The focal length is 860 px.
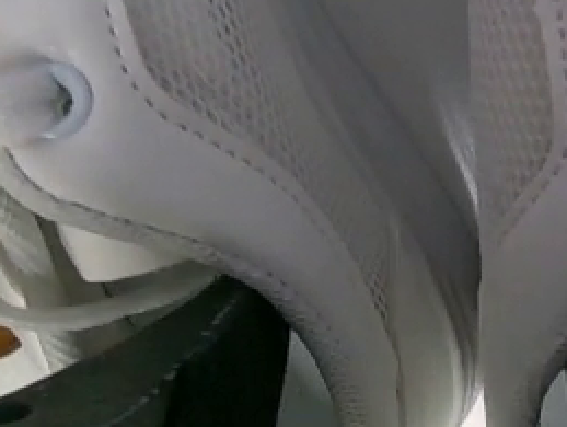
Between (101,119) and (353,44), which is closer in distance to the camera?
(101,119)

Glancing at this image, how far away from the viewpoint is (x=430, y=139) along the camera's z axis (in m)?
0.185

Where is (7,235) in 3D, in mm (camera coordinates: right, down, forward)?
(-36, 3, 124)

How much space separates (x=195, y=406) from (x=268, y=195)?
0.033 m

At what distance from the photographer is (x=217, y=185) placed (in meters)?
0.120

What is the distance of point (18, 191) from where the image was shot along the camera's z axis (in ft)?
0.375

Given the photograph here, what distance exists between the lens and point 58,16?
0.374 feet

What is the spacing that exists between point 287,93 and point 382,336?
1.64 inches

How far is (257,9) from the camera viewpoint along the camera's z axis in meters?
0.127

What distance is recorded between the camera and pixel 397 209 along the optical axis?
0.509 feet

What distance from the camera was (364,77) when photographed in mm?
181

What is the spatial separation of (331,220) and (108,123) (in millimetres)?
36

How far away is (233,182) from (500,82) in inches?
1.56

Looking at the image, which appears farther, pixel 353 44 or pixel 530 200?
pixel 353 44

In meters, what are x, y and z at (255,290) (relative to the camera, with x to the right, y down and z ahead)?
(-0.004, 0.011, 0.126)

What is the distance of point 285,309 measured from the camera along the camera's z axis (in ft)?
0.423

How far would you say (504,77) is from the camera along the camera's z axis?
11.6 centimetres

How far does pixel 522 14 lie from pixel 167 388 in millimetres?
64

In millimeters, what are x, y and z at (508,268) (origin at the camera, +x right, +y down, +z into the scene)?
(32, 8, 120)

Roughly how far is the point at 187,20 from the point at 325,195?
0.033 m
